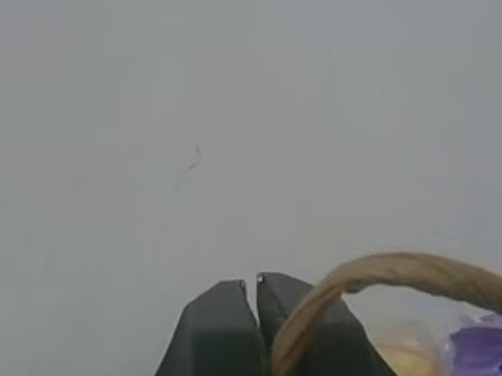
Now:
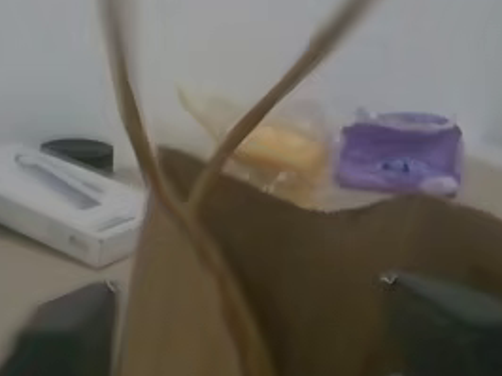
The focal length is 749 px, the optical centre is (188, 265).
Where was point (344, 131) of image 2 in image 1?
[452, 338]
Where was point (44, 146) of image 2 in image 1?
out of view
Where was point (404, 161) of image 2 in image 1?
out of view
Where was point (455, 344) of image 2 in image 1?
on the gripper
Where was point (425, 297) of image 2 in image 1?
on the gripper
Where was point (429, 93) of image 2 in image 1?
out of view
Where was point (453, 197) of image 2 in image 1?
out of view
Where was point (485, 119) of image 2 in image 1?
out of view
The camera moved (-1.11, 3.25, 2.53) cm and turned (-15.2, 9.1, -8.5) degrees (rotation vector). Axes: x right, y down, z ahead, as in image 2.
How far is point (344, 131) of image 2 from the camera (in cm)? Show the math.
In image 1: (452, 338)
Lens distortion: small
Corrected for the turn = (452, 338) rotated by (15.2, -9.1, 8.5) degrees = (326, 168)
Disparity in y = 168 - 131 = 37 px
Pixels from centre = 168 - 265 = -97 px
Depth = (focal length × move down - pixels from centre × move ahead) / disparity = (749 × 3.25 - (-97) × 2.53) / 37 = (2434.25 - (-245.41)) / 37 = 2679.66 / 37 = 72.4 cm
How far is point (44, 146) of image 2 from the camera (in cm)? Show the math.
In image 1: out of view, so can't triangulate
Depth by eye ≈ 63.8 cm
